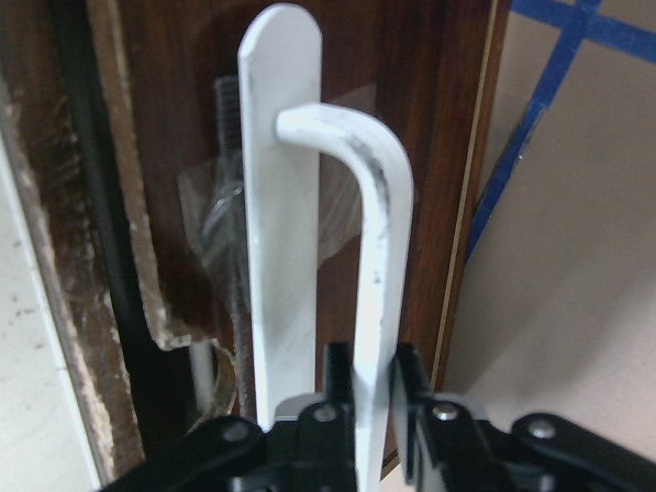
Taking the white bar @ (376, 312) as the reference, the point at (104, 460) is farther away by 29 millimeters.
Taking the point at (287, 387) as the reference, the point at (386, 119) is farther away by 29 millimeters.
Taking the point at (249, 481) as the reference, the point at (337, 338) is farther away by 85 millimeters.
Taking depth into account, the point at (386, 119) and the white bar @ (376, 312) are 92 millimeters apart.
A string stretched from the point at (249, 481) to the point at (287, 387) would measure 60 millimeters.
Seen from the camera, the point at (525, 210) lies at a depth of 254 millimeters.
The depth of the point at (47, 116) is 108 millimeters.
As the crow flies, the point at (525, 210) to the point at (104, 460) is 209 millimeters.
